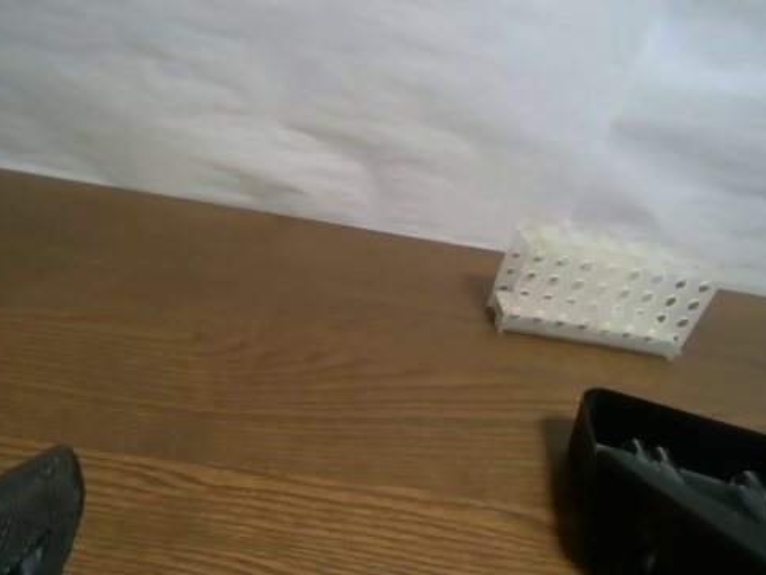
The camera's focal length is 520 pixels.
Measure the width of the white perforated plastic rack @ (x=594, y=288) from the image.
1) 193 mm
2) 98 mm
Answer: 2
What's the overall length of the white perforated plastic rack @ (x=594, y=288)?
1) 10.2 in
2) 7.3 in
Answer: 2
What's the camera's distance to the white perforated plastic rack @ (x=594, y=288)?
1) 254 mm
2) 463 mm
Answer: 2
